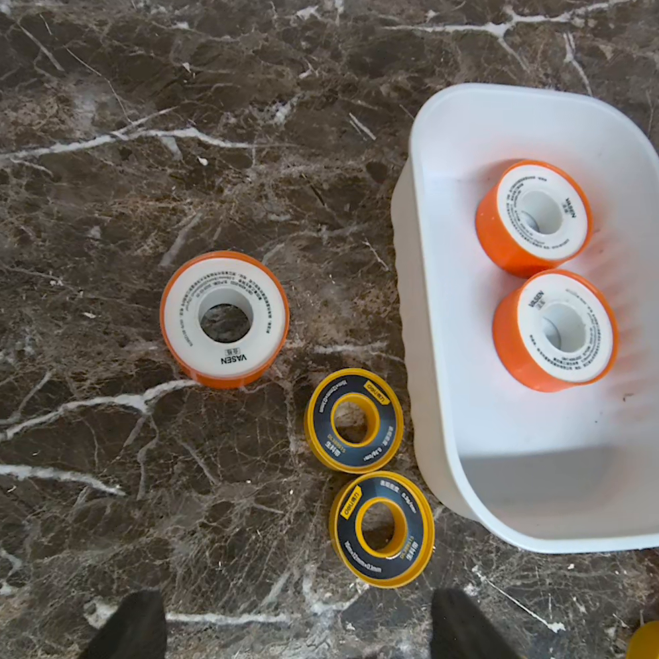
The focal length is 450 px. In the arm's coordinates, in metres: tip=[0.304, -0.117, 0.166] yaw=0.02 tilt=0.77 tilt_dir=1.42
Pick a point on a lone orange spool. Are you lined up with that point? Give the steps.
Lone orange spool: at (225, 318)
Where the gripper would land if lowered straight down: (249, 542)
Offset right in the picture ≈ -0.018 m
Offset up in the picture ≈ 0.120 m
Picture right, in the arm's axes = (cos(yaw), sin(yaw)) = (cos(0.02), sin(0.02)) = (1.000, 0.020)
Picture up, in the arm's axes = (-sin(yaw), cos(yaw)) = (-0.020, 1.000)
Move = offset right × picture right + offset up × picture up = -0.018 × (1.000, 0.020) + 0.120 × (-0.020, 1.000) = (-0.020, 0.120) m
Goal = tip + move = (0.304, -0.117) + (-0.020, 0.120) = (0.284, 0.003) m
Length of the move = √((-0.020)² + 0.120²) = 0.122 m
Lined up (within 0.02 m)? 0.122 ≥ 0.02, so no
